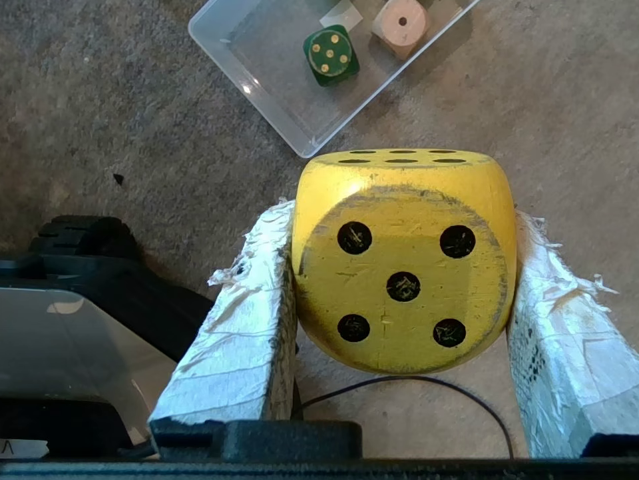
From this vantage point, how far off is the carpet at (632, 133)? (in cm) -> 48.8 cm.
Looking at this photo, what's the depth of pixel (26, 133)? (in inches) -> Looks like 22.6 in.
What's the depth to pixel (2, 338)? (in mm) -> I'd say 359 mm.
